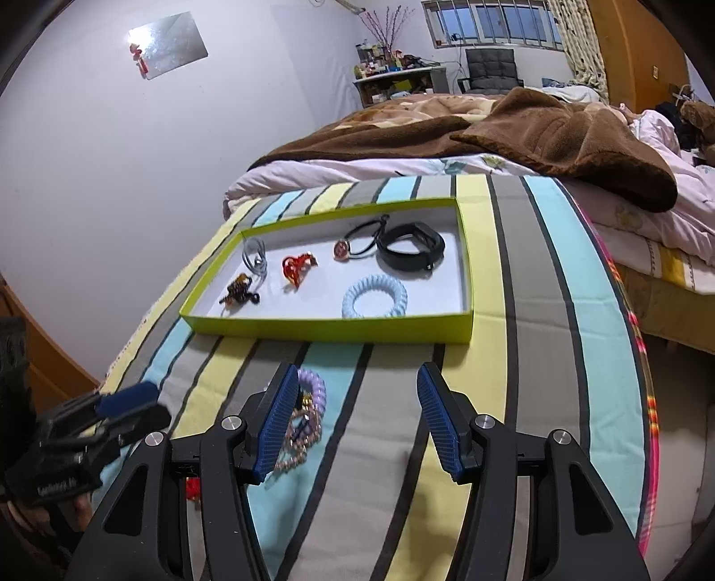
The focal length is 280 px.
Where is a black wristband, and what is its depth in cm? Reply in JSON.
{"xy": [401, 261], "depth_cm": 23.3}
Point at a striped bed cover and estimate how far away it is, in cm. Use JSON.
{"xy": [554, 354], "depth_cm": 14.6}
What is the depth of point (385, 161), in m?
0.54
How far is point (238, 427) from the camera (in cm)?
7.2
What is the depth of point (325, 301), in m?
0.24
